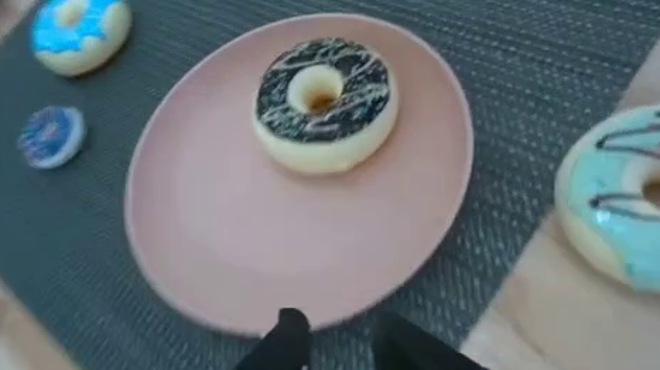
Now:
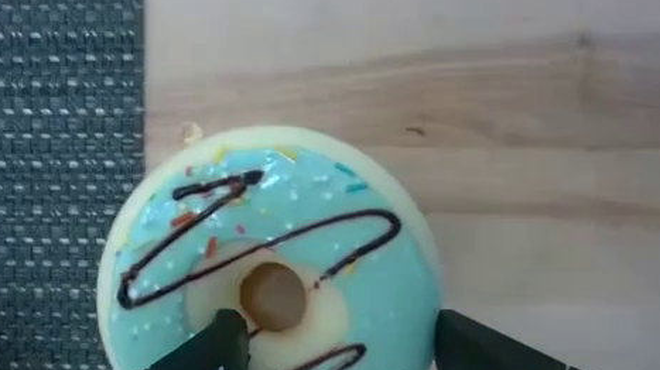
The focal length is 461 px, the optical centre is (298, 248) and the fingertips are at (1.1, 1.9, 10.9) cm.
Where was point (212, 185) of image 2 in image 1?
out of view
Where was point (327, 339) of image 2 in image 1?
out of view
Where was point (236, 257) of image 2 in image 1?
out of view
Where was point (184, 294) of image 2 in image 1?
[631, 159]
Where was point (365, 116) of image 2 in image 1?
out of view
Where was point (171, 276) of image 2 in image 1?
[633, 145]
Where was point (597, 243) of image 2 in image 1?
out of view
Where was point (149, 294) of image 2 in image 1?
[617, 146]
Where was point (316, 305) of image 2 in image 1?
out of view
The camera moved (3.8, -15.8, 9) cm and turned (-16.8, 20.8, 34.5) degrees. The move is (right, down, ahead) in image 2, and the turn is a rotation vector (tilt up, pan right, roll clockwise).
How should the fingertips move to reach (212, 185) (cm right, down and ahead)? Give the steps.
Match in image 1: out of view, so can't triangulate
Estimated depth ≈ 10.0 cm
Right of the camera = (x - centre x) × depth / focal length = (212 - 298) × 10.0 / 461 = -1.9 cm
Down from the camera = (y - centre y) × depth / focal length = (185 - 248) × 10.0 / 461 = -1.4 cm
Offset = (right, down, depth) - fingertips = (-1.9, -1.4, 10.0) - (1.1, 1.9, 10.9) = (-3.0, -3.3, -0.9) cm
Is that point where the fingertips would close? no
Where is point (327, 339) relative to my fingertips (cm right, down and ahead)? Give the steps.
Match in image 1: out of view, so can't triangulate
Estimated depth ≈ 10.2 cm
Right of the camera = (x - centre x) × depth / focal length = (327 - 298) × 10.2 / 461 = 0.6 cm
Down from the camera = (y - centre y) × depth / focal length = (339 - 248) × 10.2 / 461 = 2.0 cm
Offset = (right, down, depth) - fingertips = (0.6, 2.0, 10.2) - (1.1, 1.9, 10.9) = (-0.5, 0.1, -0.7) cm
Is that point where the fingertips would close? yes
